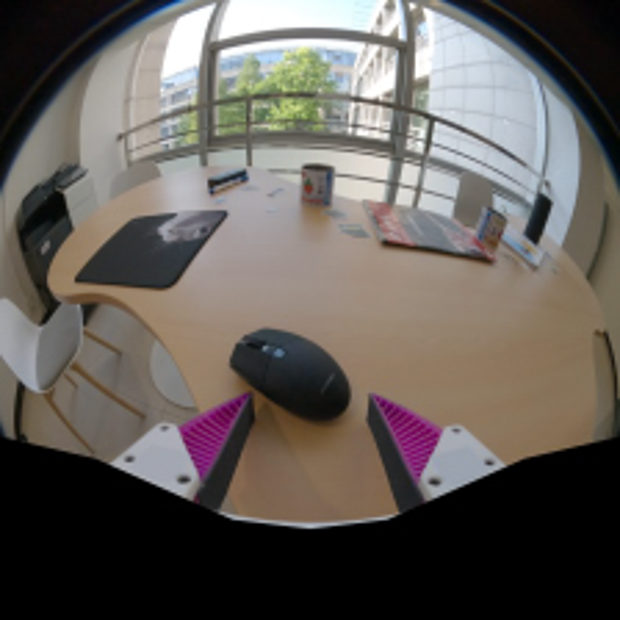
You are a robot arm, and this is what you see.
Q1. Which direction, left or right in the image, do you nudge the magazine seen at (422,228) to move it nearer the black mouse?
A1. left

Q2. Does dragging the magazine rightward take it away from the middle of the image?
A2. yes

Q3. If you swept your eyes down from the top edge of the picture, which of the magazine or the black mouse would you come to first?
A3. the magazine

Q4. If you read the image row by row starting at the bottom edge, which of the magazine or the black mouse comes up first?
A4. the black mouse

